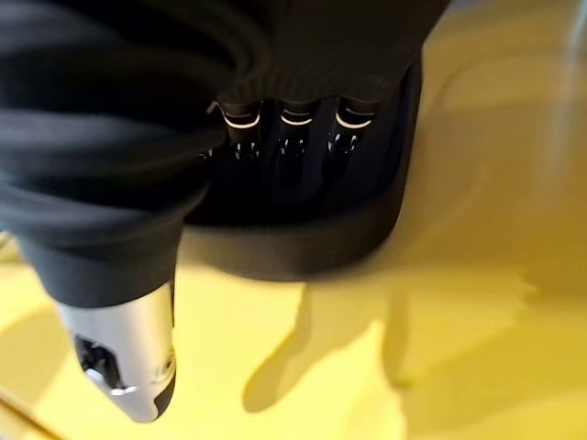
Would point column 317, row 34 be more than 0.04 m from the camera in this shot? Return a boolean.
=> True
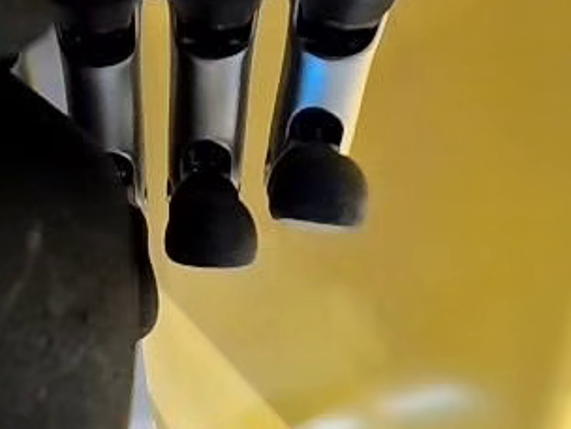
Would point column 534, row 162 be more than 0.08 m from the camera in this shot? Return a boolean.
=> True
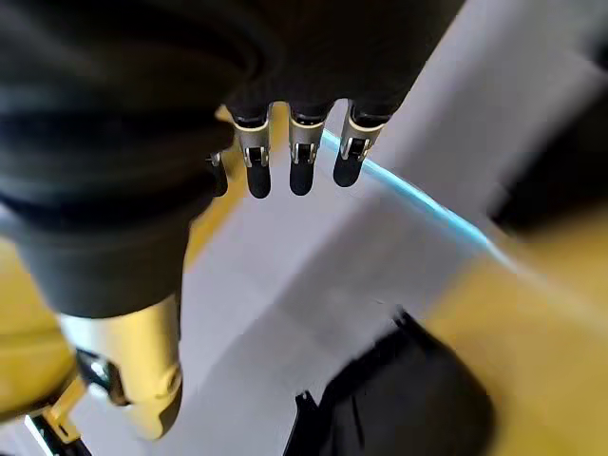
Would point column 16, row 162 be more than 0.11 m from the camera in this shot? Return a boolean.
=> False
